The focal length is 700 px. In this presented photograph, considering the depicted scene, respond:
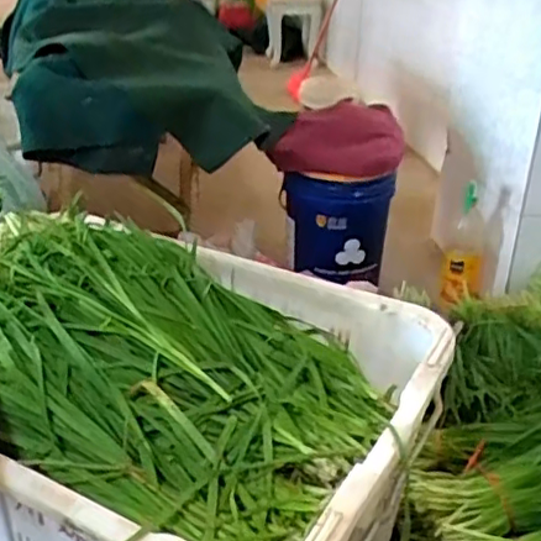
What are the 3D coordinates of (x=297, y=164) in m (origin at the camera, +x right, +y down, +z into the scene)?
(0.065, -0.258, 1.714)

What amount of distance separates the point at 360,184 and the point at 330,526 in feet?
4.336

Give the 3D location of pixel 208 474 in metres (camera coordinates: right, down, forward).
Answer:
(-0.058, 0.190, 0.656)

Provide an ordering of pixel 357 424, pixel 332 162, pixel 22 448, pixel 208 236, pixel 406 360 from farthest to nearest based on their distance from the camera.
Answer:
pixel 208 236, pixel 332 162, pixel 406 360, pixel 357 424, pixel 22 448

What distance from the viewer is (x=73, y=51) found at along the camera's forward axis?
147.1 cm

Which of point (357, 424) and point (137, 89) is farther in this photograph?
point (137, 89)

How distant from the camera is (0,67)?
216.2 centimetres

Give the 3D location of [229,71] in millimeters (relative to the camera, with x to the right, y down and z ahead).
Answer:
(-96, -463, 1619)

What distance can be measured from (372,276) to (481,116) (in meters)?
0.521

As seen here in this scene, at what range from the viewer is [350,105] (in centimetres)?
161.0

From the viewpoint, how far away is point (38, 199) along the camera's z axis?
143.3 centimetres

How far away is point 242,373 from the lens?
73.6cm

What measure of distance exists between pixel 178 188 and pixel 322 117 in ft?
1.580

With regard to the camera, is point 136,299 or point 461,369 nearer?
point 136,299

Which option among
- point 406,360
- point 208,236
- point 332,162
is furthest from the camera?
point 208,236

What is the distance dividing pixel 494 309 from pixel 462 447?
21.99 inches

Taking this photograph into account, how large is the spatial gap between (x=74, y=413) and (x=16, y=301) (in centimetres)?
14.8

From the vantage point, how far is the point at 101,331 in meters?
0.741

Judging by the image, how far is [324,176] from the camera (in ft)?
5.704

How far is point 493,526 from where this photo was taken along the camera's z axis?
1.031 meters

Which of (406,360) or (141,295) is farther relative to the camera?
(406,360)

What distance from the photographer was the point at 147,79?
4.853 feet

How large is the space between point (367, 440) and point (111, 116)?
98.8 centimetres
